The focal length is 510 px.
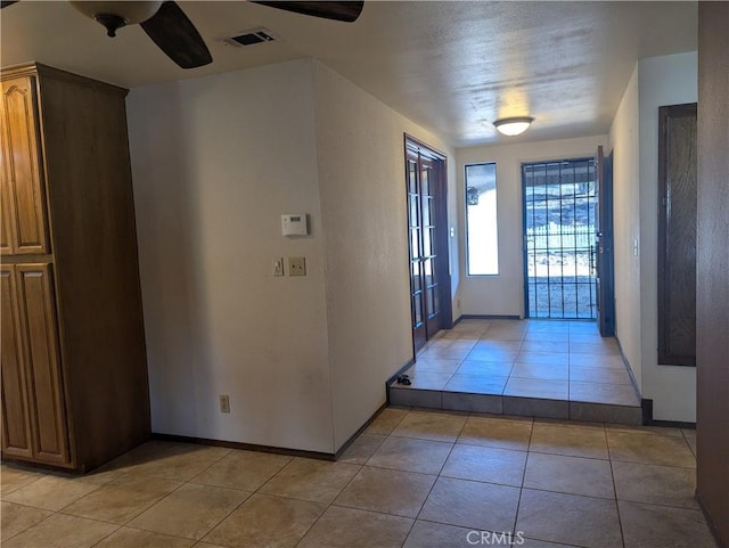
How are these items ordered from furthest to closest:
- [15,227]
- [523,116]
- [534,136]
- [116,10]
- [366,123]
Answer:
[534,136] > [523,116] > [366,123] > [15,227] > [116,10]

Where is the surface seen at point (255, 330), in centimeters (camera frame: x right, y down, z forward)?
(-66, 34, 308)

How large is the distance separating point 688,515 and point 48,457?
3307mm

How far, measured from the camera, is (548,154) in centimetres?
601

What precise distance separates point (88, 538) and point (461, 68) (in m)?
3.12

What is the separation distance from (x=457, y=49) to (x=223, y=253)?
1.76 m

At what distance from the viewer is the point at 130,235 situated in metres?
3.26

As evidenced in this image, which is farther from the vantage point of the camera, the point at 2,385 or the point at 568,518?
the point at 2,385

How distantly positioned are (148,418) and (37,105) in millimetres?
1998

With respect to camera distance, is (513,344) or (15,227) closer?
(15,227)

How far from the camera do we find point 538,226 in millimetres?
6277

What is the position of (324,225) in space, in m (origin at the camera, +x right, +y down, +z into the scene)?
(-0.23, -0.28, 2.88)

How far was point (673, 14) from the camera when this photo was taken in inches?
93.7

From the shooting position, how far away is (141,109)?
3.20 metres

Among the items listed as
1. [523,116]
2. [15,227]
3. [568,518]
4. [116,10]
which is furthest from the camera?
[523,116]

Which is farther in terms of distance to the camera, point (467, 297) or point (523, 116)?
point (467, 297)

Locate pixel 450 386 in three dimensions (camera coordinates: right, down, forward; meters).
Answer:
(0.63, 0.83, 3.76)

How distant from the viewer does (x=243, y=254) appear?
10.0 ft

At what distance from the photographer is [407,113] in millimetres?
4242

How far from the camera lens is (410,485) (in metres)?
2.63

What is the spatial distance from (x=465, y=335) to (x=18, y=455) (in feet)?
13.3

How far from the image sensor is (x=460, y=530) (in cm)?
223

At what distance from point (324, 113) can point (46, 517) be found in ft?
8.29
